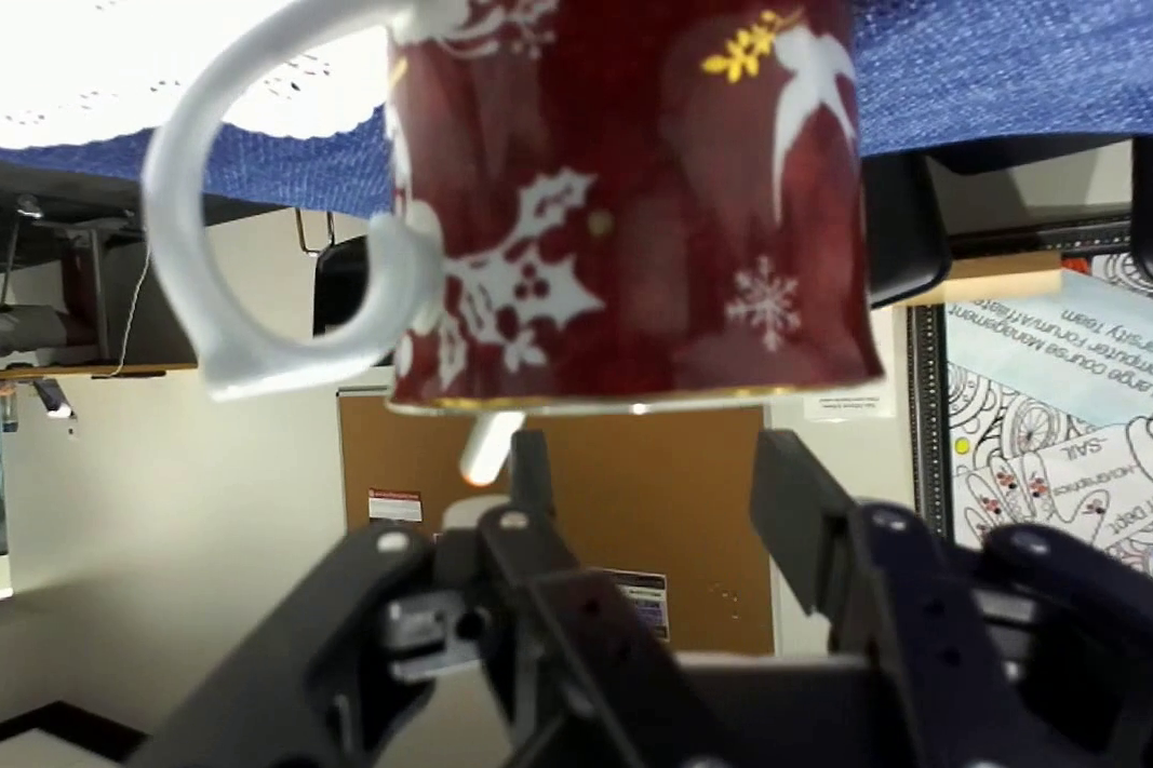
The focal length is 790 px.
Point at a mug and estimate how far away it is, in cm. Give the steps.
Location: (621, 268)
Edges: (146, 210), (861, 210)
Size in the image = 861 − 146 = 715 px
Physical size ≈ 9.8 cm
Depth = focal length × physical size / size in the image = 790 × 9.8 / 715 = 10.8 cm
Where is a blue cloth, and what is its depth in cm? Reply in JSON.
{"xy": [981, 68], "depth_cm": 22.7}
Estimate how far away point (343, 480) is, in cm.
327.9
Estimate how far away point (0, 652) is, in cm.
449.1
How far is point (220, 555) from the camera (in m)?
3.75
